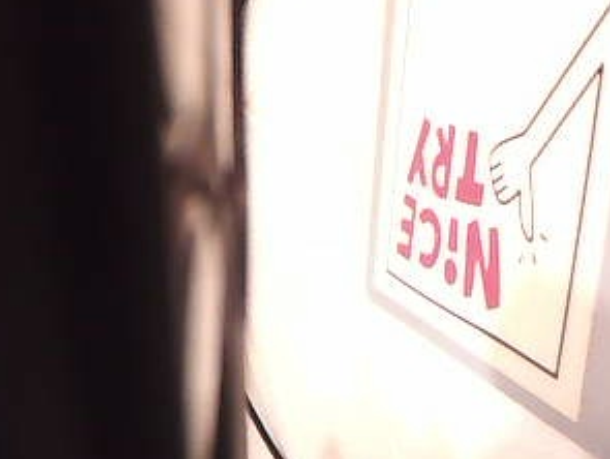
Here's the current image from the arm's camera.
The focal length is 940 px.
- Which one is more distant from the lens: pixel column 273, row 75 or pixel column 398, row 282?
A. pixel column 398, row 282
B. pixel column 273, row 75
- B
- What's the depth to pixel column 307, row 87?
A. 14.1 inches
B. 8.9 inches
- A
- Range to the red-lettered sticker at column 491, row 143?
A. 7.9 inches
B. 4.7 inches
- A
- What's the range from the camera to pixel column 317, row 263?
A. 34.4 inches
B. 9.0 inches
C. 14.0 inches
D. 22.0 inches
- C
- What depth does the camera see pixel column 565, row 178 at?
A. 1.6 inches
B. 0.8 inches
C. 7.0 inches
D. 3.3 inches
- C
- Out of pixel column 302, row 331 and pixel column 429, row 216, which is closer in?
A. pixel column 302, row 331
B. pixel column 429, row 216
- B
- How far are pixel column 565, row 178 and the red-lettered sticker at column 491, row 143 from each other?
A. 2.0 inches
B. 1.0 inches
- B
